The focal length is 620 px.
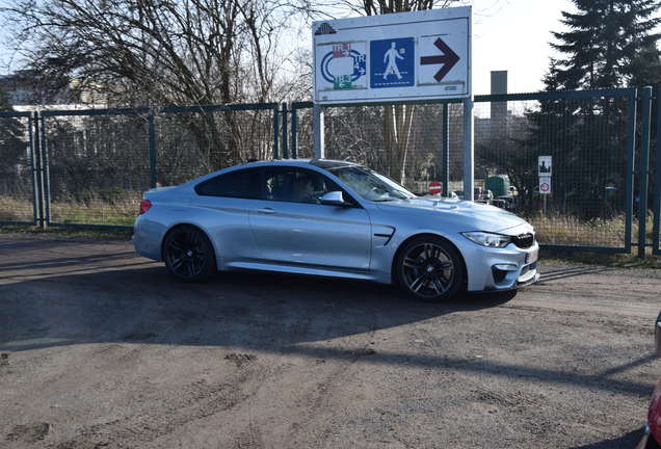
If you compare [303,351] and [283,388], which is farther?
[303,351]

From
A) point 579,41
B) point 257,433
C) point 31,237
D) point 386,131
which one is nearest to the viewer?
point 257,433

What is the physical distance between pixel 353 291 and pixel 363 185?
1.30 m

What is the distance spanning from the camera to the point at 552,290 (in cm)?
758

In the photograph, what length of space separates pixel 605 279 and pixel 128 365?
20.4 feet

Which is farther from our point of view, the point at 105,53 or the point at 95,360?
the point at 105,53

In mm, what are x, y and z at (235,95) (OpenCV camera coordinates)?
(-2194, -2986, 14406)

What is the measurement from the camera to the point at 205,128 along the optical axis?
1244cm

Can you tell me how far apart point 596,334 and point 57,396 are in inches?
177

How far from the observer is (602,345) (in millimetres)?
5305

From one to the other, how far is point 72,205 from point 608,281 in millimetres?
10751

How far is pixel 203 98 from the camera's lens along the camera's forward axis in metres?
14.3

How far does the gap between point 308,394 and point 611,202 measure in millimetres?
6968

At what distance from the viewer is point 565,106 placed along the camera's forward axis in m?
9.83

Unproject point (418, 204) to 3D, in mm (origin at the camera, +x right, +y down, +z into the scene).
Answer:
(1024, -236, 7277)

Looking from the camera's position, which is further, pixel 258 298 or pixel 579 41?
pixel 579 41

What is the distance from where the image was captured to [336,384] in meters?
4.51

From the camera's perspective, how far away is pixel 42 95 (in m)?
14.9

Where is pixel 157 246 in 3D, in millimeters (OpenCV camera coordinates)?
(-2261, 292, 8156)

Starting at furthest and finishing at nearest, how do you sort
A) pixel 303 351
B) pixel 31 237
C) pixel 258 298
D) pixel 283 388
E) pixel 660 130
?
pixel 31 237 → pixel 660 130 → pixel 258 298 → pixel 303 351 → pixel 283 388

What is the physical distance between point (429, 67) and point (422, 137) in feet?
4.24

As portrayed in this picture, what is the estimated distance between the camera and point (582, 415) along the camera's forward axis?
390 centimetres

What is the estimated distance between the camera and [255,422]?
3.89 meters
